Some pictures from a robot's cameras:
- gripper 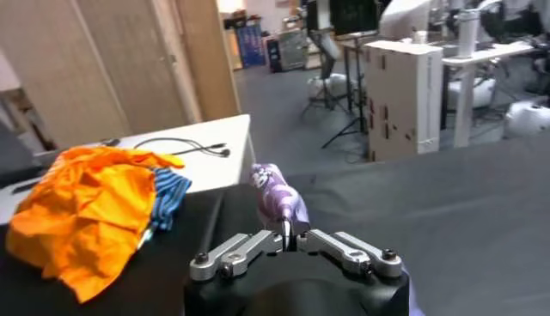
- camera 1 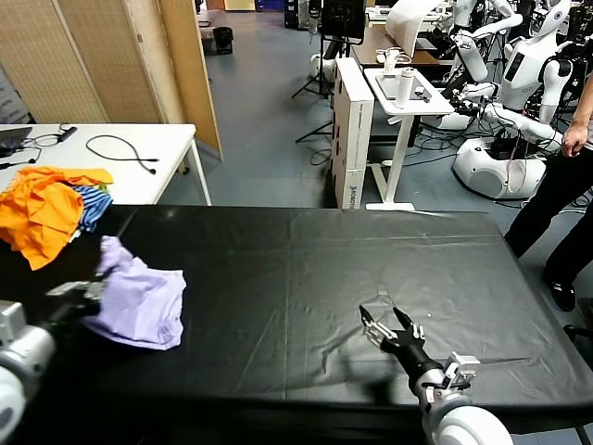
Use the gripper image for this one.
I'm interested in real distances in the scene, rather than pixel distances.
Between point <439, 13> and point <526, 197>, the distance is two hundred ninety-seven centimetres.
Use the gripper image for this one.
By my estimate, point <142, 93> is one hundred eighty-six centimetres from the camera.
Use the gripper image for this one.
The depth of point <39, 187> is fifty-five centimetres.
